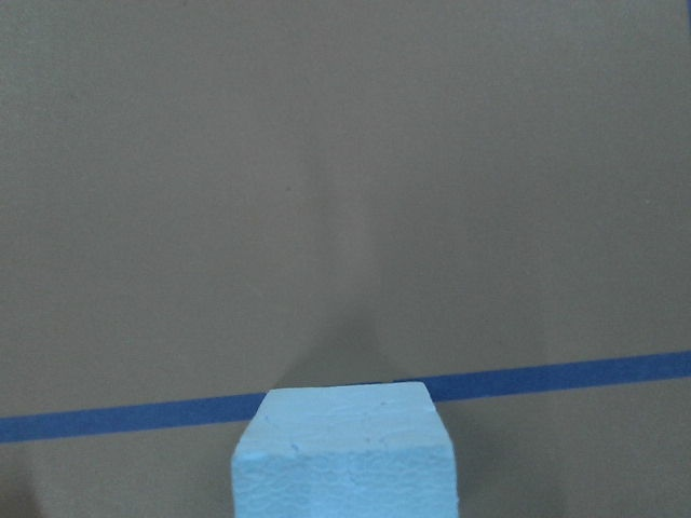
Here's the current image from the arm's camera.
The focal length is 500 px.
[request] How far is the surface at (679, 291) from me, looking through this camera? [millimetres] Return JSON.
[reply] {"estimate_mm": 189}
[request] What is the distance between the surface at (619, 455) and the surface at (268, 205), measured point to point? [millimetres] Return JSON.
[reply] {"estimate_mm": 164}
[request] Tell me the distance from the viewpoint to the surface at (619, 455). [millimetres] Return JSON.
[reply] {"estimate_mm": 190}
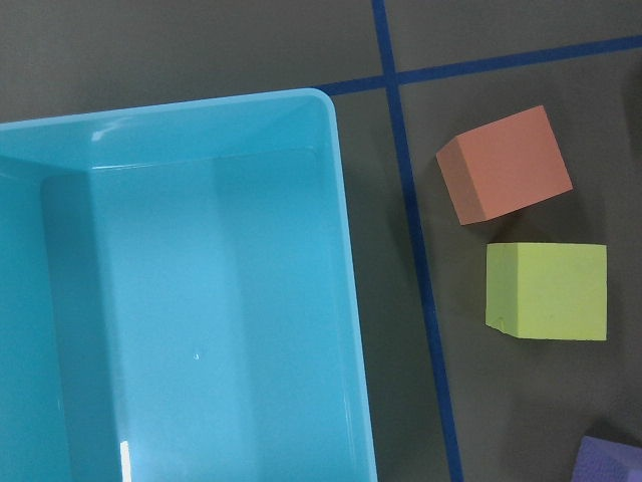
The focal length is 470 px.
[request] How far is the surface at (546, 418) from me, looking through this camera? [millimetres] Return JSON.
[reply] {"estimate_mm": 369}
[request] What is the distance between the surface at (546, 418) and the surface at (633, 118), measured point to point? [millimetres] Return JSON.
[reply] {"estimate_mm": 249}
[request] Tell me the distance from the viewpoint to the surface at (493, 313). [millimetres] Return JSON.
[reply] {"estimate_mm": 356}
